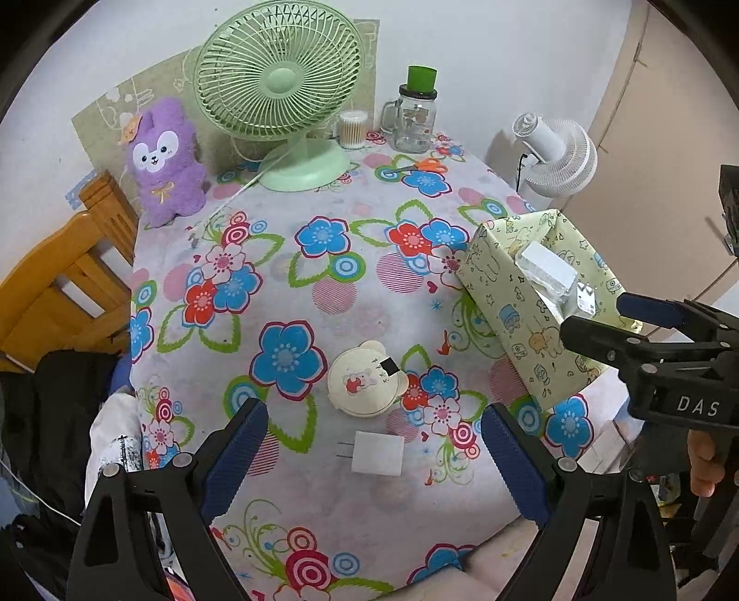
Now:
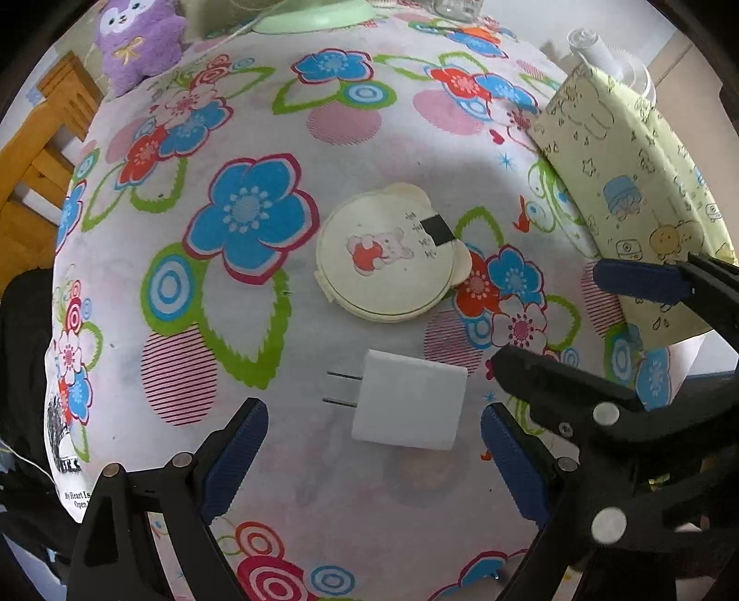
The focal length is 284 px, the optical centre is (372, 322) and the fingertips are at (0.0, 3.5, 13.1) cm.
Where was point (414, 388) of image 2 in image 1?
[379, 447]
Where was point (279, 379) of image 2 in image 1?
[313, 448]
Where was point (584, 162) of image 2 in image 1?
[487, 297]
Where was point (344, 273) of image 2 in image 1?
[343, 394]
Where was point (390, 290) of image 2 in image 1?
[366, 401]
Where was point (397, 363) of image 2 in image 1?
[370, 436]
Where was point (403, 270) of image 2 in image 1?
[372, 391]
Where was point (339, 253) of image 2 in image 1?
[339, 384]
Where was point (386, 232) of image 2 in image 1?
[362, 371]
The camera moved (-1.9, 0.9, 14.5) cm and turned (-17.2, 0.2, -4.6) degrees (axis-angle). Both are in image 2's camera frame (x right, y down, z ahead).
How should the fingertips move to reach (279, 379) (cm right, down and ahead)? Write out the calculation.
Match in image 1: (313, 448)
Lens distortion: too large to triangulate
Estimated depth ≈ 13.5 cm
Right of the camera ≈ -4.6 cm
Down from the camera ≈ 2.8 cm
From the fingertips = (right, down, depth) - fingertips = (-4.6, 2.8, 13.5) - (0.0, 3.5, 13.1) = (-4.6, -0.7, 0.4) cm
Between the fingers? maybe
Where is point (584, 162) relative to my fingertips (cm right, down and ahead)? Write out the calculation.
Match in image 1: (487, 297)
Lens distortion: too large to triangulate
Estimated depth ≈ 13.9 cm
Right of the camera ≈ 15.5 cm
Down from the camera ≈ -11.7 cm
From the fingertips = (right, down, depth) - fingertips = (15.5, -11.7, 13.9) - (0.0, 3.5, 13.1) = (15.5, -15.2, 0.8) cm
Between the fingers? no
